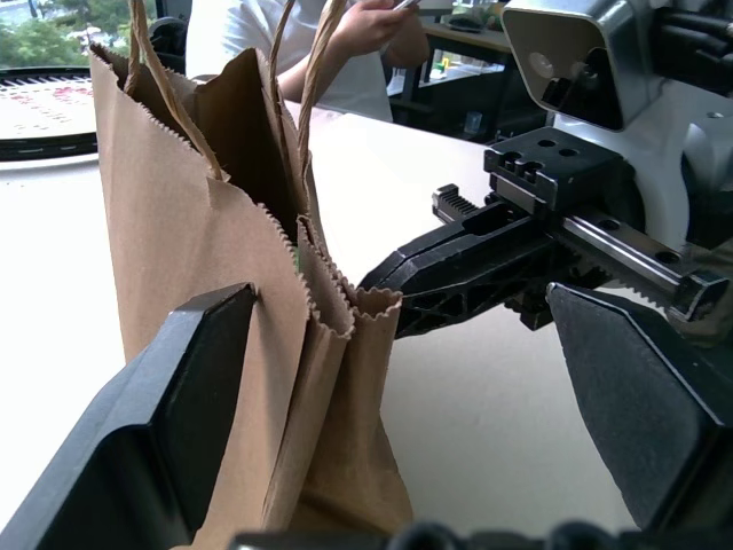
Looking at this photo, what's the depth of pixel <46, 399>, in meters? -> around 0.21 m
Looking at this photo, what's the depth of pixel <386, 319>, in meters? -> around 0.08 m
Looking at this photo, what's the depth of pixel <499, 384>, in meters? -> around 0.25 m
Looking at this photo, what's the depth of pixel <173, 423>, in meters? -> around 0.06 m
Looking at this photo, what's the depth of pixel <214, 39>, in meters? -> around 0.82 m
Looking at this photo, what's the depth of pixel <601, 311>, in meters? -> around 0.08 m
